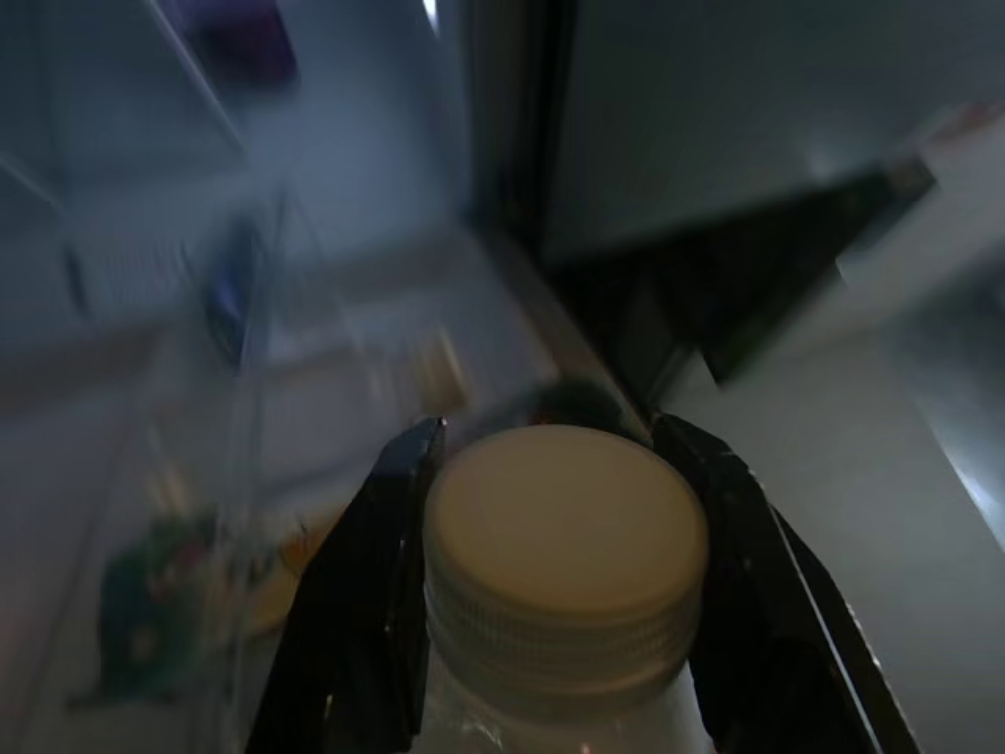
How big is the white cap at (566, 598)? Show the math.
True span ≈ 3.7 cm
Opposite edges: (566, 426), (566, 715)
Span in pixels = 715 − 426 = 289 px
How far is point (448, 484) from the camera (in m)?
0.08
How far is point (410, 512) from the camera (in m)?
0.08
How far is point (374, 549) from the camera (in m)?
0.07
